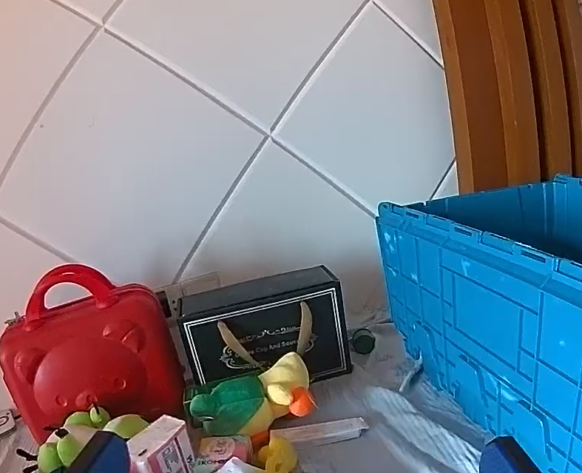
- the point at [558, 125] observed depth: 1.019 m
- closest between the point at [174, 135] and the point at [484, 312]: The point at [484, 312]
- the point at [293, 200] depth estimate: 0.978 m
- distance from camera to the point at [493, 46]: 0.952 m
- Distance (the point at [293, 200], the point at [558, 125]): 0.726 m
- the point at [268, 64] camera distance: 0.912 m
- camera range to the point at [488, 125]: 0.983 m
